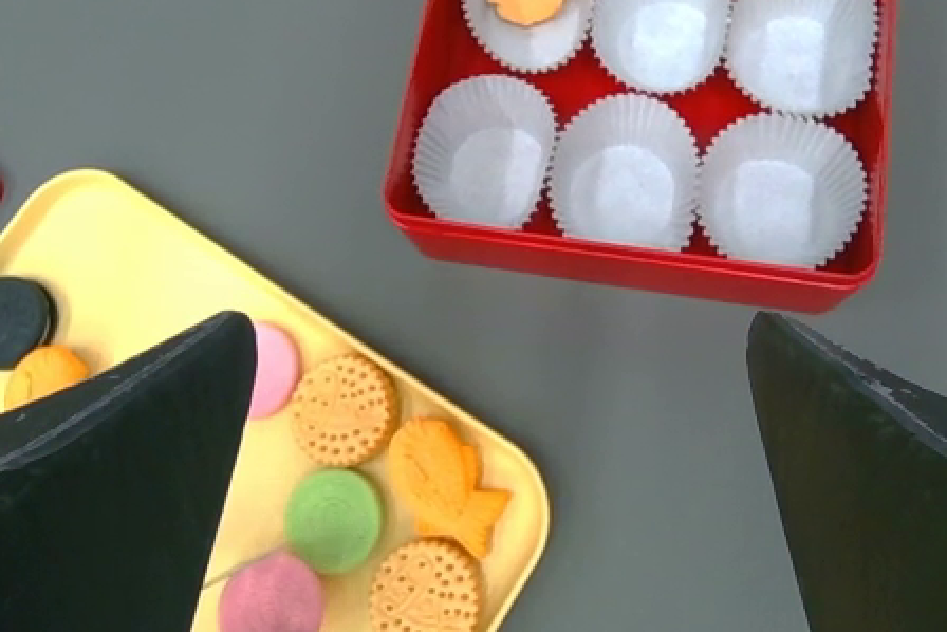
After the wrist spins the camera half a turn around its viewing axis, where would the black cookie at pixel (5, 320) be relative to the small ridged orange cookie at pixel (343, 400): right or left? Right
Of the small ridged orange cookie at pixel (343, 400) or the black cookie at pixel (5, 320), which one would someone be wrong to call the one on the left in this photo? The small ridged orange cookie
